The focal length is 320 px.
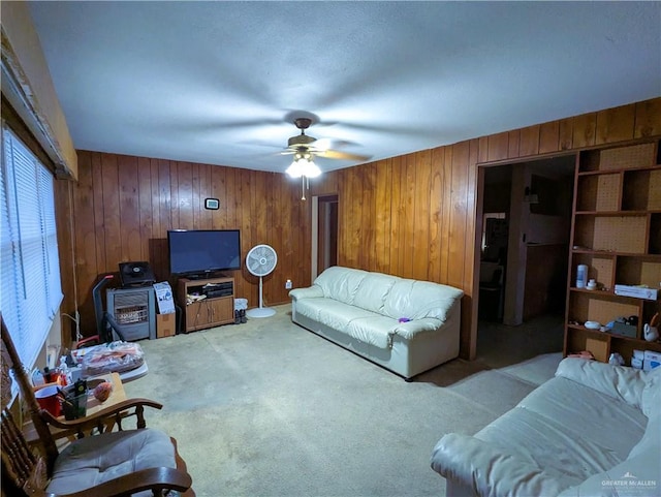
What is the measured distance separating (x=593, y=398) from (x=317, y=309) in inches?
106

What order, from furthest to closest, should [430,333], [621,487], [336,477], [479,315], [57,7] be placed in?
1. [479,315]
2. [430,333]
3. [336,477]
4. [57,7]
5. [621,487]

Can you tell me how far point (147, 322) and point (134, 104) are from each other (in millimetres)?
2707

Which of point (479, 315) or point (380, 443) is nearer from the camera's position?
point (380, 443)

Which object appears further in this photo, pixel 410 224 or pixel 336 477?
pixel 410 224

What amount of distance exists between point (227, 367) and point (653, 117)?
4.01 m

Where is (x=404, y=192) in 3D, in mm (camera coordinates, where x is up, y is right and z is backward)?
(698, 925, -4016)

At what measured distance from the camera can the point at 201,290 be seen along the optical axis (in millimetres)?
4449

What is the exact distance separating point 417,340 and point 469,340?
0.83 metres

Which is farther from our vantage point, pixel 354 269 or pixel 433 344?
pixel 354 269

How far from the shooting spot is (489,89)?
206cm

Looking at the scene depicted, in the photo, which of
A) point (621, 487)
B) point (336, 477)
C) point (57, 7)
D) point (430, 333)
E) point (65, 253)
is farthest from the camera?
point (65, 253)

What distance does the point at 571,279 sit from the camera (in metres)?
2.76

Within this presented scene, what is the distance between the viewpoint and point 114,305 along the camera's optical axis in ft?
12.3

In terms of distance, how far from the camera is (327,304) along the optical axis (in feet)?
13.6

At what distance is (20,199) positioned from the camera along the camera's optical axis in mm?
2047

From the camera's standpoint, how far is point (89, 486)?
1287mm

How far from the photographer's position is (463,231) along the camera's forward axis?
11.2 ft

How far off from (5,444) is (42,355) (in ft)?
5.04

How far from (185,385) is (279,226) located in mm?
3157

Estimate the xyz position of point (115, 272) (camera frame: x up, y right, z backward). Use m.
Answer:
(-0.31, -2.78, -4.14)

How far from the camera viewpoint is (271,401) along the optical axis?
2.62m

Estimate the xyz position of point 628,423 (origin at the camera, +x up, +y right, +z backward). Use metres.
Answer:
(-0.91, 1.56, -1.68)
